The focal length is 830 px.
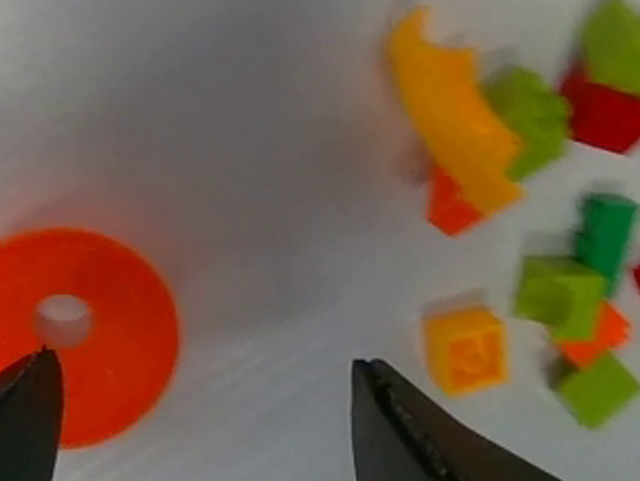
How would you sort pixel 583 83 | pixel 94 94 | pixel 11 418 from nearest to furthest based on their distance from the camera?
1. pixel 11 418
2. pixel 94 94
3. pixel 583 83

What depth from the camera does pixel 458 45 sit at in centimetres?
18.3

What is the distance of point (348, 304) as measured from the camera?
0.638 feet

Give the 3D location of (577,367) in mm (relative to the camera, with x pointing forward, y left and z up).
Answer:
(208, -62, -31)

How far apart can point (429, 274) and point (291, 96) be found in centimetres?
5.4

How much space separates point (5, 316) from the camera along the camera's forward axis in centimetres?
15.8

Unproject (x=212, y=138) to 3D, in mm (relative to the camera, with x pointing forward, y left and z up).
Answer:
(174, 23, 21)

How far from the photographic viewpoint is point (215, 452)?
0.20m

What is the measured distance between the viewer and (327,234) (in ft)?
0.62

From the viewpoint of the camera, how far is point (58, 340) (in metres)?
0.17

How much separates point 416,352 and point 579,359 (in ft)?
0.13

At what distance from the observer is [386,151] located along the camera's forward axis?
0.19m

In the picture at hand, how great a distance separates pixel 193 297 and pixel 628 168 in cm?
10.7

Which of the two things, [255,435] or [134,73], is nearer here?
[134,73]

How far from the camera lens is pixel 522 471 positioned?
95 millimetres

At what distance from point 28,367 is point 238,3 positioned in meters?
0.08

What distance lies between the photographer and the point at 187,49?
0.17 meters

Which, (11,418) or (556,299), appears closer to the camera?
(11,418)

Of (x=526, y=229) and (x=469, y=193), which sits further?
(x=526, y=229)

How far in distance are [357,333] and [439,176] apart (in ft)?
0.15

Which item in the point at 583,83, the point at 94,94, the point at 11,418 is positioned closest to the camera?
the point at 11,418

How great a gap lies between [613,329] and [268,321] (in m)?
0.08

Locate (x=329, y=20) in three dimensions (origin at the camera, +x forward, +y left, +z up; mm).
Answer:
(173, -2, 45)
